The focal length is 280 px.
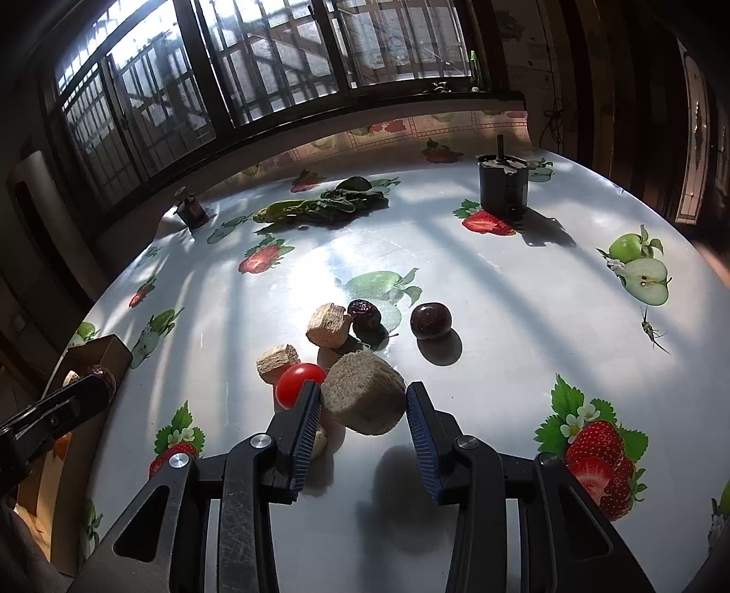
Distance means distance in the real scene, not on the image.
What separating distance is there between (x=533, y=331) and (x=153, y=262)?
25.40 inches

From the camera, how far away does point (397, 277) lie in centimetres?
23.3

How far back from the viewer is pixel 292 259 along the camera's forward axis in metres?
0.293

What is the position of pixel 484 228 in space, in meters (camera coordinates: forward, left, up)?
(0.256, -0.126, 0.088)

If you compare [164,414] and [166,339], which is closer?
[164,414]

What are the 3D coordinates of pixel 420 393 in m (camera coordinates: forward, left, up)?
(0.107, -0.024, -0.031)

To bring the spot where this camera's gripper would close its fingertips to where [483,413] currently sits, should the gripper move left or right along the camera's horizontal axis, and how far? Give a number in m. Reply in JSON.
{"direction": "right", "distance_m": 0.066}

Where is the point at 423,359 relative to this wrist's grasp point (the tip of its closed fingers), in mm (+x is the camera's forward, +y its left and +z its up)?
(41, -38, 9)

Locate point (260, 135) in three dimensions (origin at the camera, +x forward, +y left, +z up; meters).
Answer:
(0.984, 0.437, 0.783)

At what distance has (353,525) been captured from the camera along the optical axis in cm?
10.9

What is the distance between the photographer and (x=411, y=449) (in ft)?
0.434

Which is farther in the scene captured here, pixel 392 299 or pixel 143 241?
pixel 143 241

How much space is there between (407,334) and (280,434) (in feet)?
0.401

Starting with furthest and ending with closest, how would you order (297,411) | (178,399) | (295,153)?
1. (295,153)
2. (178,399)
3. (297,411)

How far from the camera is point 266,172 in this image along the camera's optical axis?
0.536 m

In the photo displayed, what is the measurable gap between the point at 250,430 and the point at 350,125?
115.4 cm

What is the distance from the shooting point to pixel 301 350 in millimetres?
199

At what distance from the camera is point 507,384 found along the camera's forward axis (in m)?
0.142

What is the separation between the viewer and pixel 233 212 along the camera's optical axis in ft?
1.659

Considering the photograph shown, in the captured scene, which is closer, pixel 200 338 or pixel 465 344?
pixel 465 344

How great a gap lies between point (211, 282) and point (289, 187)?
0.297 metres

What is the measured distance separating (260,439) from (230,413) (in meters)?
0.116

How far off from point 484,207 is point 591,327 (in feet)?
0.630

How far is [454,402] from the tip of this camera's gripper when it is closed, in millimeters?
55

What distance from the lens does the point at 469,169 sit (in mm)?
384

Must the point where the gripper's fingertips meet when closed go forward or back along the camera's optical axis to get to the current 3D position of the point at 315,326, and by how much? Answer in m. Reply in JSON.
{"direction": "forward", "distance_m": 0.047}

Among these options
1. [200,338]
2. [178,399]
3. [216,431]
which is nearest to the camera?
[216,431]
